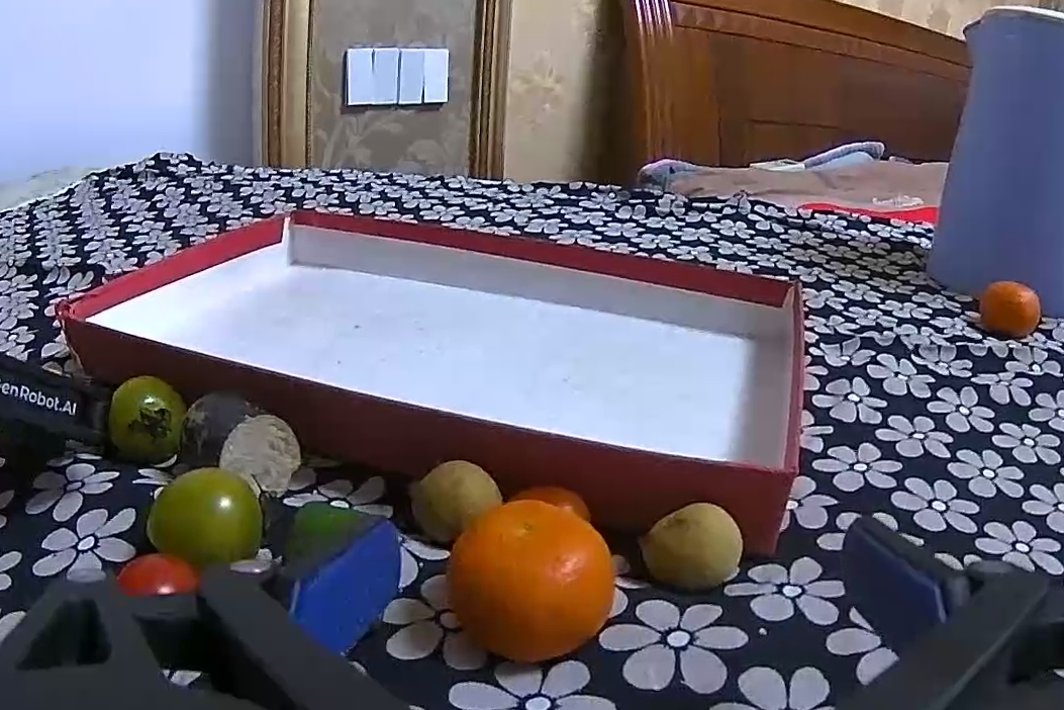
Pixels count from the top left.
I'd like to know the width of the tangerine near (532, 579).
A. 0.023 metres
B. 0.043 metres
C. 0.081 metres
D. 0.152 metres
B
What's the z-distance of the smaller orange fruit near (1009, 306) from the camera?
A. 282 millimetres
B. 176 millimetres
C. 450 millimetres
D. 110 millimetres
C
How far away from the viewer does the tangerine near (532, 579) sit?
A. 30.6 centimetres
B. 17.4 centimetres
B
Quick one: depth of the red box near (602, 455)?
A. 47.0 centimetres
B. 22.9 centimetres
B
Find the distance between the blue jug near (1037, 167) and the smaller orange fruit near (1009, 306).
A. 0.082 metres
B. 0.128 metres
B
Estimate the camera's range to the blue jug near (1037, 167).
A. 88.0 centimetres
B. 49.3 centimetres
B
